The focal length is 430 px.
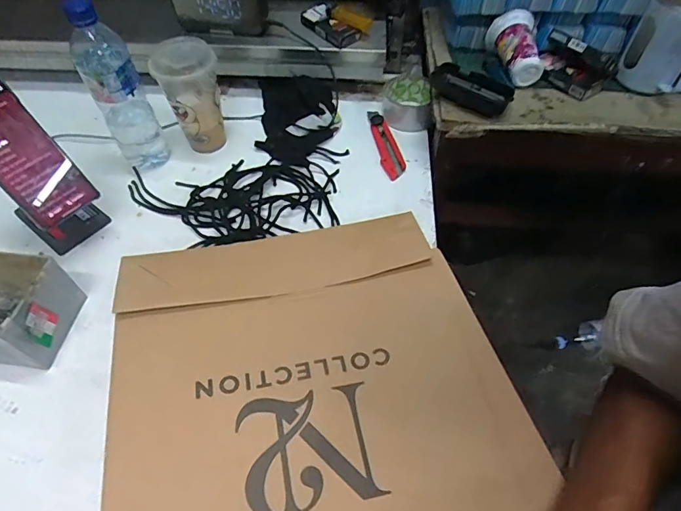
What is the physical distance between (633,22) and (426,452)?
2.216ft

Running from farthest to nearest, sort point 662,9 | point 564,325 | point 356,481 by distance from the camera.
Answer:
point 564,325 → point 662,9 → point 356,481

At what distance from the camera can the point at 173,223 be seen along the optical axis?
597 millimetres

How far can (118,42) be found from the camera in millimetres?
549

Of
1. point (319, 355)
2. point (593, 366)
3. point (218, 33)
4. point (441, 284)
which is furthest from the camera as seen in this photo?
point (593, 366)

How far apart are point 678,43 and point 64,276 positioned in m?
0.815

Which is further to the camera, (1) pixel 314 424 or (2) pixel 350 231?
(2) pixel 350 231

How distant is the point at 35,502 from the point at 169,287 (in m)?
0.230

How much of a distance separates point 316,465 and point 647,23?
2.258 feet

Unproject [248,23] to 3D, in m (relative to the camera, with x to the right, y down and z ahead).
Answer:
(-0.152, -0.383, 0.714)

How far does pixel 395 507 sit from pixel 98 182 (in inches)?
22.80

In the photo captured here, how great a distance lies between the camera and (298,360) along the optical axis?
1.374 ft

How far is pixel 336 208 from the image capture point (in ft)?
2.016

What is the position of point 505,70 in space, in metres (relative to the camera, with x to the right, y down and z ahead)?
(0.233, -0.261, 0.610)

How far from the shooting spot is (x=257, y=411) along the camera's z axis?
0.390 m

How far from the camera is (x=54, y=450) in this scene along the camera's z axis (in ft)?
1.404

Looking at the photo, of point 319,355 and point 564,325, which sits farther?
point 564,325

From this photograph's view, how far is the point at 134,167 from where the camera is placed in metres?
0.658

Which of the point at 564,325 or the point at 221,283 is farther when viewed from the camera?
the point at 564,325

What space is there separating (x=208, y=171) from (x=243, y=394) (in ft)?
1.262

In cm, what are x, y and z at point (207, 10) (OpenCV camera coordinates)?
(-20.9, -38.7, 68.1)

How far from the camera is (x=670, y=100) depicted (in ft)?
2.006

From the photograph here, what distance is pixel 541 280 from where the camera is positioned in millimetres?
1300
